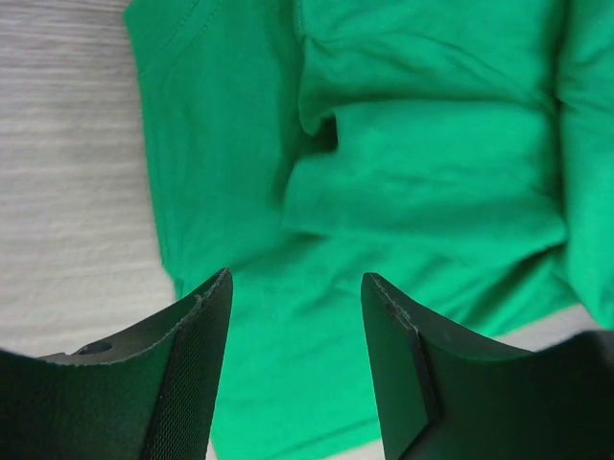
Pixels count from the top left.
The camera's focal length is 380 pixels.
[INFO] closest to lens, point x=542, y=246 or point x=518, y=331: point x=542, y=246
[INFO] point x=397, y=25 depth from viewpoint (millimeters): 155
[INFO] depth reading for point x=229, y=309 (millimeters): 143
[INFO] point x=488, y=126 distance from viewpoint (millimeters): 196
